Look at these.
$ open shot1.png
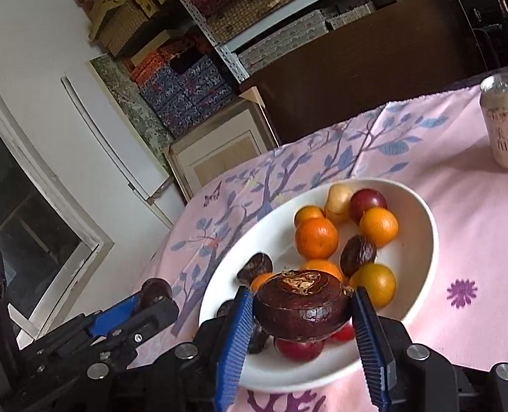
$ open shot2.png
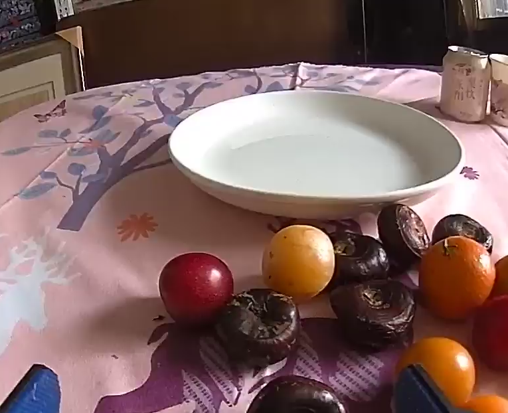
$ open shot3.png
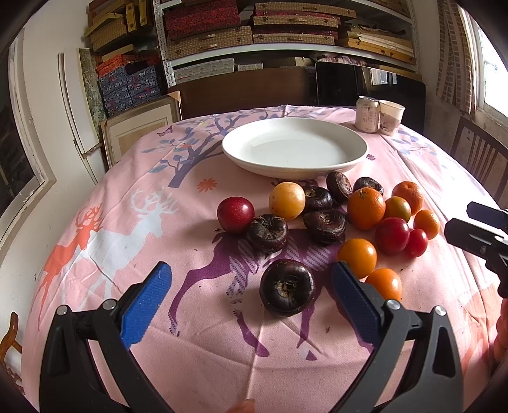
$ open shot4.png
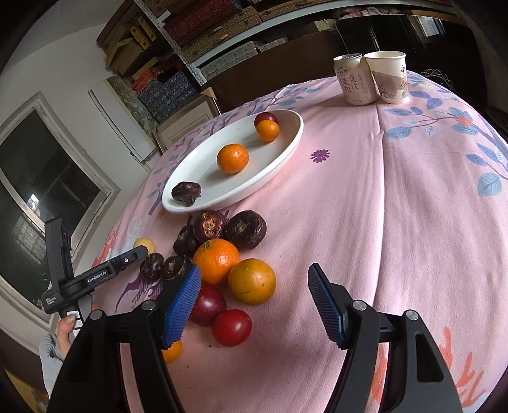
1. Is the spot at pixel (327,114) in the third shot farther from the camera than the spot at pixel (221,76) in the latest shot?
No
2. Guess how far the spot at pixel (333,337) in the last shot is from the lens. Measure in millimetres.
67 millimeters
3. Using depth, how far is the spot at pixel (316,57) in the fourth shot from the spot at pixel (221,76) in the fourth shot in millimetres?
588 millimeters
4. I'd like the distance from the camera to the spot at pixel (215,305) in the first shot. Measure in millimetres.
332 millimeters
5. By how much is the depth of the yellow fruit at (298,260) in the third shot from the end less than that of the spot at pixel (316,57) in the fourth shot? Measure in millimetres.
547 millimeters
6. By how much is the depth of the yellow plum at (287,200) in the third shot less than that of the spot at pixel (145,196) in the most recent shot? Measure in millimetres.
267 millimeters
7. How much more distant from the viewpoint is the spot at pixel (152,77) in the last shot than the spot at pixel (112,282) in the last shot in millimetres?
789 millimeters
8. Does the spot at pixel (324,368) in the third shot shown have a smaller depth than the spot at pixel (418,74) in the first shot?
Yes
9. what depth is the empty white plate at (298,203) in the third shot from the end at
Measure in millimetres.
247 millimeters
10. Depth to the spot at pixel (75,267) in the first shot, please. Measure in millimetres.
1270 millimeters
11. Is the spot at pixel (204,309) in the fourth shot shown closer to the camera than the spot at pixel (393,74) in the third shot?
Yes
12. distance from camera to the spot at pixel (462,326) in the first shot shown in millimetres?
166 millimeters
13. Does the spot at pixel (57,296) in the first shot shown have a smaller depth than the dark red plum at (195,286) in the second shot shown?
No
